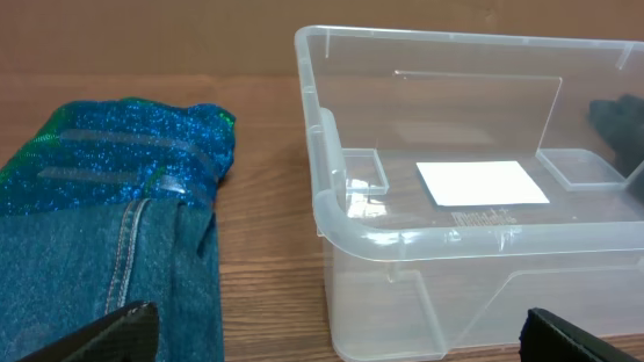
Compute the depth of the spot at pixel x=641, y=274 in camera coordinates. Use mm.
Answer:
The depth is 199 millimetres.
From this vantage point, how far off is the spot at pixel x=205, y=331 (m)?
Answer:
Around 0.222 metres.
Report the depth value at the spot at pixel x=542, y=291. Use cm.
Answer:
Approximately 20.4 centimetres.
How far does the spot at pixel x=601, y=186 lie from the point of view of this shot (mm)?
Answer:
Its depth is about 400 millimetres.
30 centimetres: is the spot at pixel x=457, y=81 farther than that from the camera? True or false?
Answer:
True.
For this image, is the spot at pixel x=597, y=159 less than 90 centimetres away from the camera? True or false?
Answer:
True.
